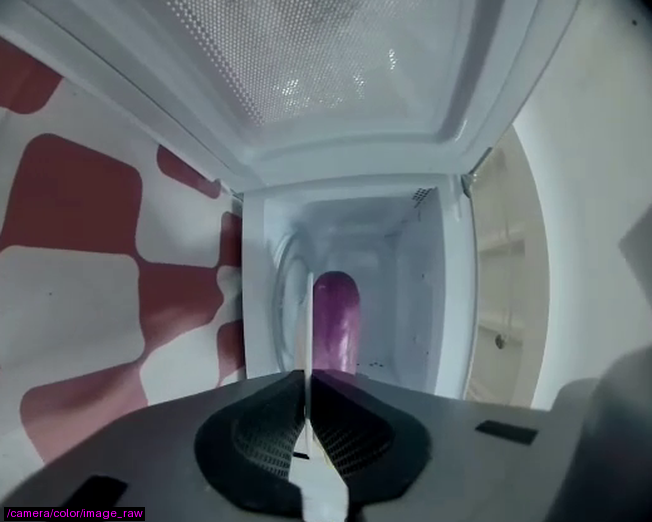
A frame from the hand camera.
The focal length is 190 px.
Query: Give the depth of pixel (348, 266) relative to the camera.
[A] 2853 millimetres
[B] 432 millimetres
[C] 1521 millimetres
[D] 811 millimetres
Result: [B]
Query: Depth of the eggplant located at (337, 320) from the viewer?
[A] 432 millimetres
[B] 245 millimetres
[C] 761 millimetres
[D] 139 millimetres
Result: [D]
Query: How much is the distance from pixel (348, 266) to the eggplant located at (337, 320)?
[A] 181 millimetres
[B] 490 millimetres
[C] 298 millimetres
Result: [C]
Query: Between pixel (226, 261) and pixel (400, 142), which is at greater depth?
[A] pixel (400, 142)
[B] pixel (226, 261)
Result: [B]
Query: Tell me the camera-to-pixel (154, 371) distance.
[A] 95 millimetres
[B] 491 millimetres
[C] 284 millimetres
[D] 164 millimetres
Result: [A]
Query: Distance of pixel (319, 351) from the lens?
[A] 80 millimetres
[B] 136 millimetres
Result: [B]
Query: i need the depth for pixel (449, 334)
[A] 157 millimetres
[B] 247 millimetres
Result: [A]
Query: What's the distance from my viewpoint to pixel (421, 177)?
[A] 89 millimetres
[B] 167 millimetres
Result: [B]
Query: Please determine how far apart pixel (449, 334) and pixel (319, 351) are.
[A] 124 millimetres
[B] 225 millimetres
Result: [A]
